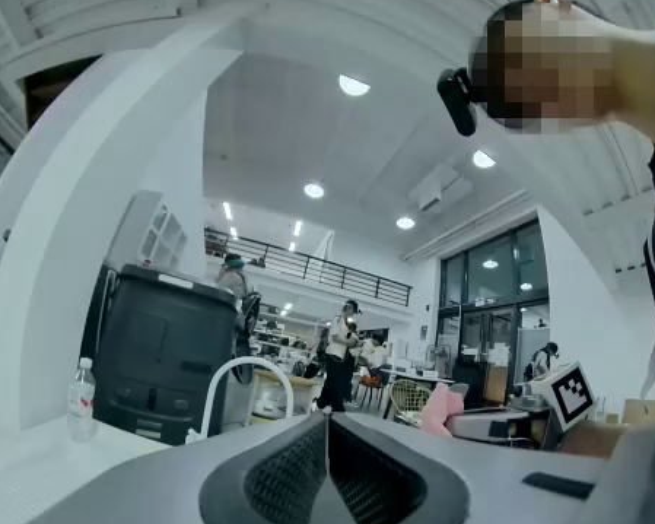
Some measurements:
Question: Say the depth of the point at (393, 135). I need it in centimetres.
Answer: 452.5 cm

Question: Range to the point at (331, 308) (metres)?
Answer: 6.675 m

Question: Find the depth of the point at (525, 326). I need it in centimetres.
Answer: 406.1 cm

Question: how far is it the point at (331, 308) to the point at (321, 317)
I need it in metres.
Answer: 0.439 m

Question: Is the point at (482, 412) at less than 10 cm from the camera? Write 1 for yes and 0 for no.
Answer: 0

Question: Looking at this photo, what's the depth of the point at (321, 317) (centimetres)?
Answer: 647.3 cm

